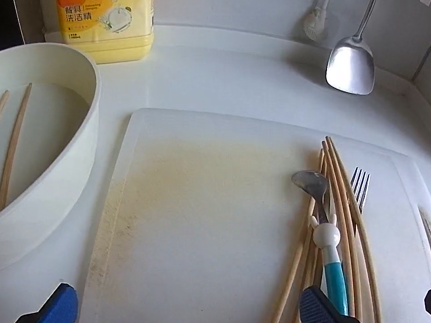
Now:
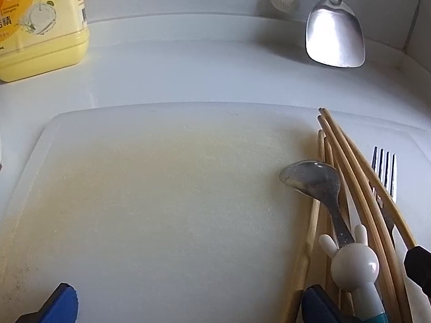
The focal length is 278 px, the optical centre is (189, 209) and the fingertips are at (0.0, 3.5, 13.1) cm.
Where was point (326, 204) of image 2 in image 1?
[316, 200]
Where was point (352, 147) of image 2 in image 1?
[340, 165]
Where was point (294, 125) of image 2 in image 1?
[305, 144]
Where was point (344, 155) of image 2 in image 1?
[333, 170]
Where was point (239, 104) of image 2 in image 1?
[271, 122]
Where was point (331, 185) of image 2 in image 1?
[321, 189]
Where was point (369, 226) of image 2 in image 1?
[341, 221]
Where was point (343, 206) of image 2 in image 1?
[327, 203]
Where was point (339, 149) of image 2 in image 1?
[331, 165]
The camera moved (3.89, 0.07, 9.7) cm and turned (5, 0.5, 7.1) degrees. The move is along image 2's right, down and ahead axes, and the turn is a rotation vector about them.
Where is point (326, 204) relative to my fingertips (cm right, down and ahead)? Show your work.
In image 1: (316, 200)
Lens distortion: too large to triangulate
Depth ≈ 12.4 cm
Right of the camera ≈ 6.7 cm
Down from the camera ≈ -0.2 cm
Offset = (right, down, depth) - fingertips = (6.7, -0.2, 12.4) - (0.0, 3.5, 13.1) = (6.7, -3.7, -0.7) cm
If I closed now, would that point be between the fingertips? no
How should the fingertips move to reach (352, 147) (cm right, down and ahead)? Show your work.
In image 1: (340, 165)
Lens distortion: large, but it has little effect on this depth
With the camera's turn undone = (340, 165) rotated by (-5, -0.5, -7.1) degrees = (330, 172)
Disparity in y = 172 - 147 = 25 px
Pixels from centre = 172 - 209 = -37 px
Depth = (focal length · move down - pixels from centre · move ahead) / disparity = (278 · 0.07 - (-37) · 9.7) / 25 = (19.46 - (-358.9)) / 25 = 378.36 / 25 = 15.1 cm
Right of the camera ≈ 10.3 cm
Down from the camera ≈ -4.0 cm
Offset = (right, down, depth) - fingertips = (10.3, -4.0, 15.1) - (0.0, 3.5, 13.1) = (10.3, -7.5, 2.0) cm
If I closed now, would that point be between the fingertips? no
